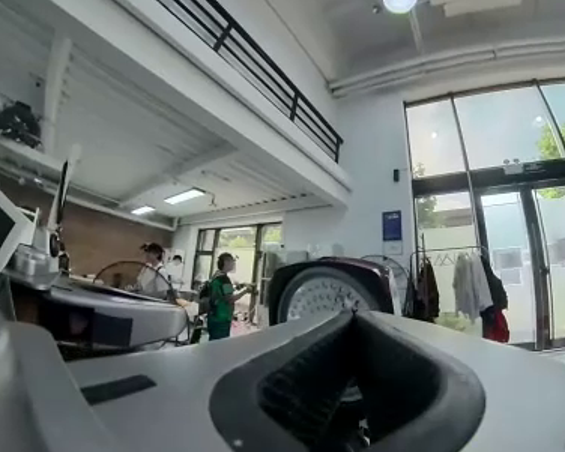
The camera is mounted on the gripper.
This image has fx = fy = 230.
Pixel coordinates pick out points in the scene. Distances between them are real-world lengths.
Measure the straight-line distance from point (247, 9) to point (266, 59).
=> 858 mm
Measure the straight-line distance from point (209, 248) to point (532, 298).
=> 6814 mm
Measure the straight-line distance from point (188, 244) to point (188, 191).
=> 3619 mm
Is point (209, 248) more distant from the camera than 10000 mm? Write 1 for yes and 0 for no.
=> 0
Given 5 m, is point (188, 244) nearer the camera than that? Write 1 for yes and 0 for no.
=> 0
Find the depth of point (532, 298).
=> 1715 mm
